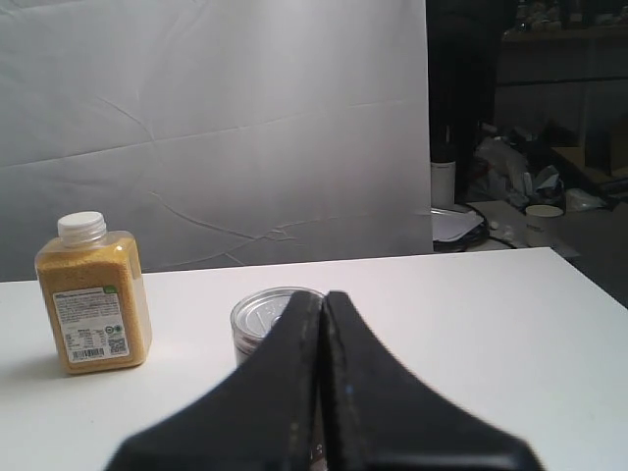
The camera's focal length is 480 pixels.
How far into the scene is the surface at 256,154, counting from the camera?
91.6 centimeters
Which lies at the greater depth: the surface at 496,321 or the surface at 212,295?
The surface at 212,295
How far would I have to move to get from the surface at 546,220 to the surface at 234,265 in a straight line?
77.3 centimeters
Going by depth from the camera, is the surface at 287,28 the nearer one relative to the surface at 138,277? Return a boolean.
False
